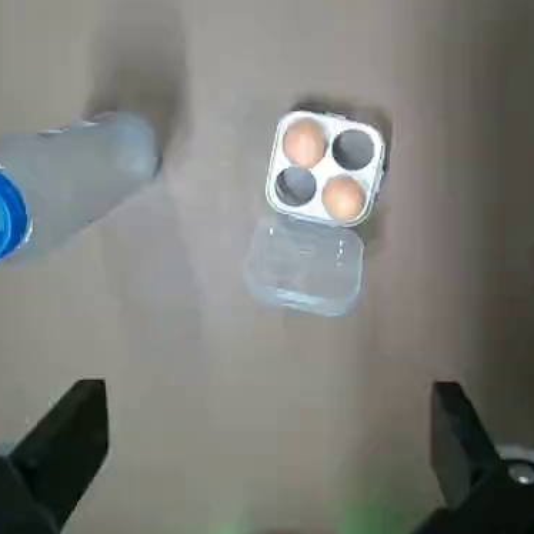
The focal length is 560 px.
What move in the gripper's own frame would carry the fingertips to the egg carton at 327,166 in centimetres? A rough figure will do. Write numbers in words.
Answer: Right three centimetres, up four centimetres, forward thirty-eight centimetres
